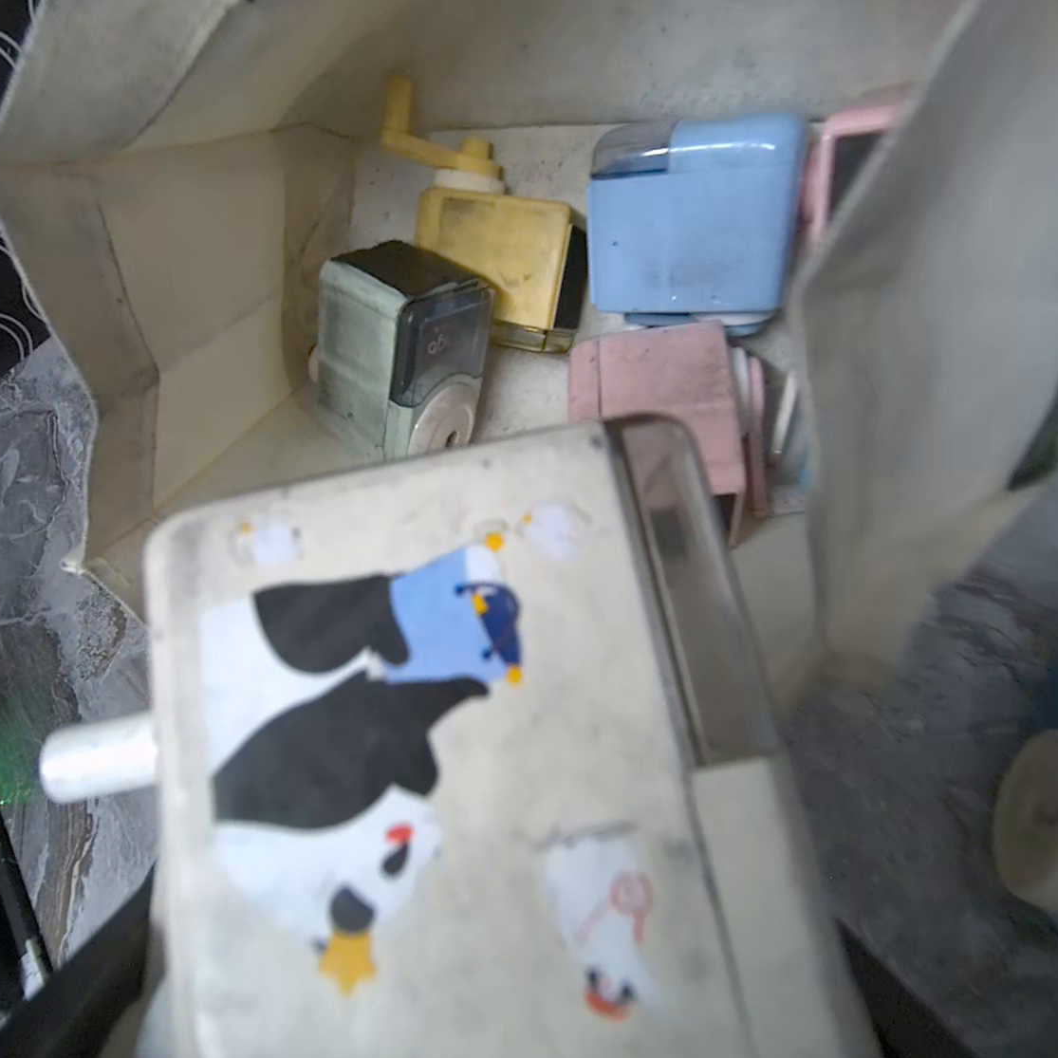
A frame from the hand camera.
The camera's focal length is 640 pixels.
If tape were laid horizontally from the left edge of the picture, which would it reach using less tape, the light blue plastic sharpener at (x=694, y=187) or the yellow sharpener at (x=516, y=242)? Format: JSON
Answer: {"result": "the yellow sharpener"}
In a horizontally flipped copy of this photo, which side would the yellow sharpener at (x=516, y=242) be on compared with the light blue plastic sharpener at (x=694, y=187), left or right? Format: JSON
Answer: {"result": "right"}
